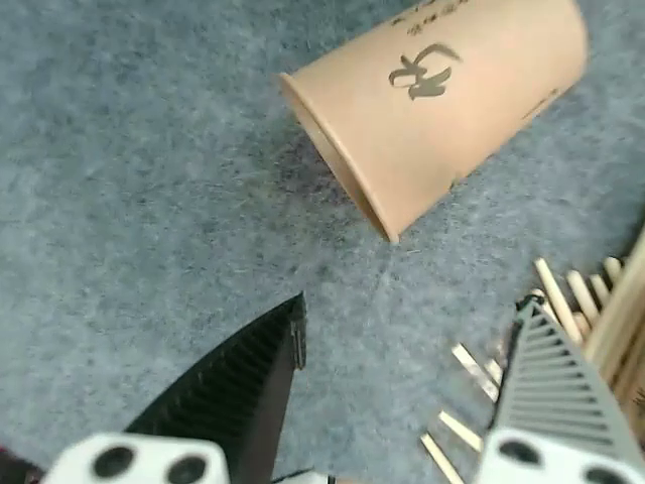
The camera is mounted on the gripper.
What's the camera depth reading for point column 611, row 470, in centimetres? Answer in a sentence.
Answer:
Measured from the camera, point column 611, row 470 is 6.6 centimeters away.
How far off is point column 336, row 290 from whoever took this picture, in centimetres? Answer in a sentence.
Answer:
The scene depth at point column 336, row 290 is 21.6 centimeters.
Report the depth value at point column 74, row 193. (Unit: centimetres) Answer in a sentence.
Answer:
From the lens, point column 74, row 193 is about 21.2 centimeters away.
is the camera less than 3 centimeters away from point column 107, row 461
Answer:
No.
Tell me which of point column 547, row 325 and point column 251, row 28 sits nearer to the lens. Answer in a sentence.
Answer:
Checking point column 547, row 325 against point column 251, row 28, the one with less depth is point column 547, row 325.
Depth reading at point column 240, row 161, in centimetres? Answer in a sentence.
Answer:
Point column 240, row 161 sits 20.5 centimeters from the camera.
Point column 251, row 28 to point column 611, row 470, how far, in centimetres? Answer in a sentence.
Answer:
In the real scene, point column 251, row 28 and point column 611, row 470 are separated by 19.2 centimeters, point to point.
